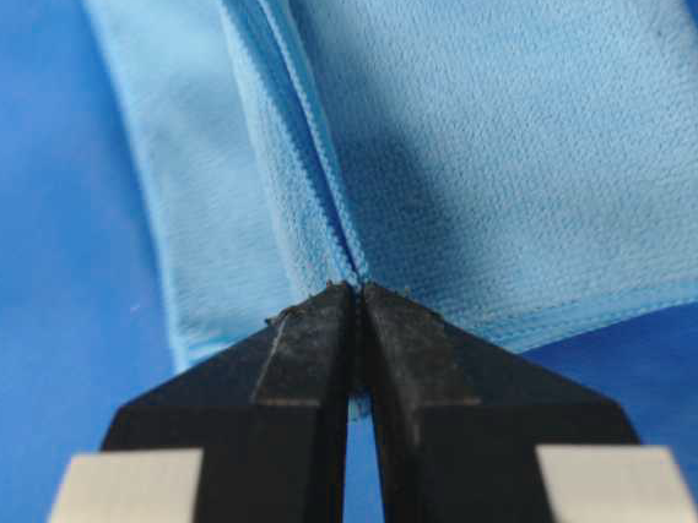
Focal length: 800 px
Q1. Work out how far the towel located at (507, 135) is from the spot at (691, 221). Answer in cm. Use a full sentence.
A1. The estimated distance from the spot at (691, 221) to the towel located at (507, 135) is 4.6 centimetres.

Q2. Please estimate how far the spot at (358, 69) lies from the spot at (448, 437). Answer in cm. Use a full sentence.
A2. The vector from the spot at (358, 69) to the spot at (448, 437) has a length of 12.9 centimetres.

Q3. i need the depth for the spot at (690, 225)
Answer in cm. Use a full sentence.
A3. The range from the camera to the spot at (690, 225) is 18.2 centimetres.

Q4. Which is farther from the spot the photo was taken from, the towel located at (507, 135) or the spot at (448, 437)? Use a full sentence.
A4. Comparing the towel located at (507, 135) with the spot at (448, 437), the object at greater depth is the towel located at (507, 135).

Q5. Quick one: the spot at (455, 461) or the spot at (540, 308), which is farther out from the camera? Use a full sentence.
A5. Comparing the spot at (540, 308) with the spot at (455, 461), the object at greater depth is the spot at (540, 308).

